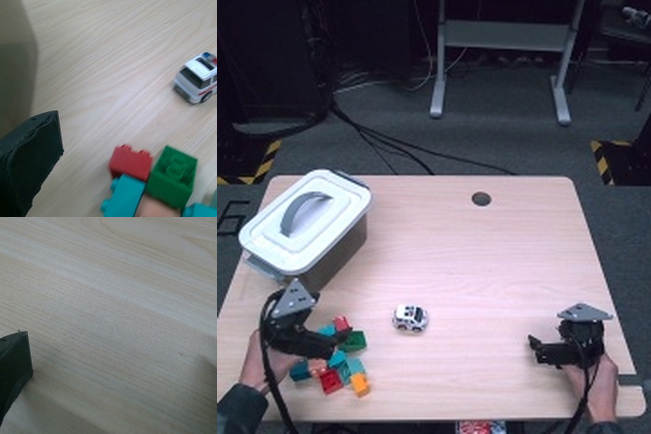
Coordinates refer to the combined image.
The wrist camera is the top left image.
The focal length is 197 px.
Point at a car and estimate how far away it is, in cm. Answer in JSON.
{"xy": [202, 82], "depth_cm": 19.9}
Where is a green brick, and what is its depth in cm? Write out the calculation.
Pixel: (173, 174)
Edge pixels: (153, 168), (192, 187)
Size in the image = sqrt((192 - 153)**2 + (187 - 168)**2) = 43 px
Physical size ~ 3.1 cm
Distance = focal length * physical size / size in the image = 197 * 3.1 / 43 = 14.2 cm
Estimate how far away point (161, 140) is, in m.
0.20
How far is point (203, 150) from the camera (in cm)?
19.0
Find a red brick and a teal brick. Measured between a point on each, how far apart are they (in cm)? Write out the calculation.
Red brick: pixel (130, 161), depth ~ 15.2 cm
Teal brick: pixel (124, 200), depth ~ 13.7 cm
Gap in the image plane ~ 2.4 cm
Depth gap = 15.2 - 13.7 = 1.5 cm
Straight-line distance = sqrt(gap in the image plane**2 + depth gap**2) = sqrt(2.4**2 + 1.5**2) = 2.8 cm
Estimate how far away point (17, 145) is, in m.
0.06
